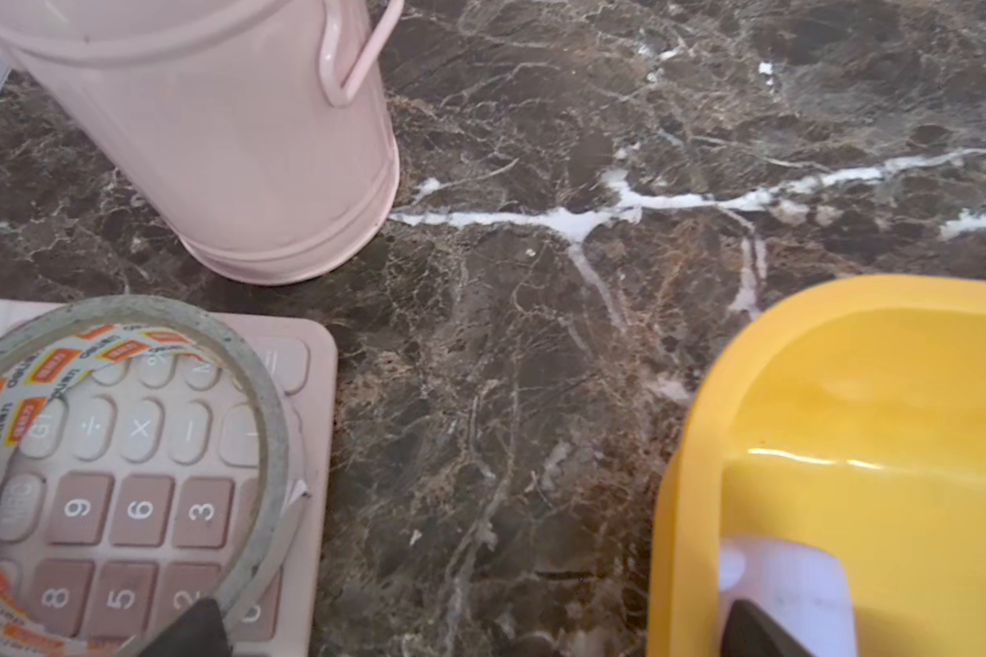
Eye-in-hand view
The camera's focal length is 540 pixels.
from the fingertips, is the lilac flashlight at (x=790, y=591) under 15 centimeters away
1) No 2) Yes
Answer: 2
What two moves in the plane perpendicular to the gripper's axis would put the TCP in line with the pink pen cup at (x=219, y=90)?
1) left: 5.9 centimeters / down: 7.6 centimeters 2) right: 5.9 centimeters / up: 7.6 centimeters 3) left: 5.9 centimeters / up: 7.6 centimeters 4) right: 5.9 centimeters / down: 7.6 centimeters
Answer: 3
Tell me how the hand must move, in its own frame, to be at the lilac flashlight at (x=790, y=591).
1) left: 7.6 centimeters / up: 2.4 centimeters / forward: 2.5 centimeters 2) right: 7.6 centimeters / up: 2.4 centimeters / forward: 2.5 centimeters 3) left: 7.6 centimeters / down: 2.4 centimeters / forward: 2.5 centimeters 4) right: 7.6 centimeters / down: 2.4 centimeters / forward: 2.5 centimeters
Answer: 4
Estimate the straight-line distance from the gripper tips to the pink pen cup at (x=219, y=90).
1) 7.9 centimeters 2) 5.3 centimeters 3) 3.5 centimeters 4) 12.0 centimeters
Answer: 4
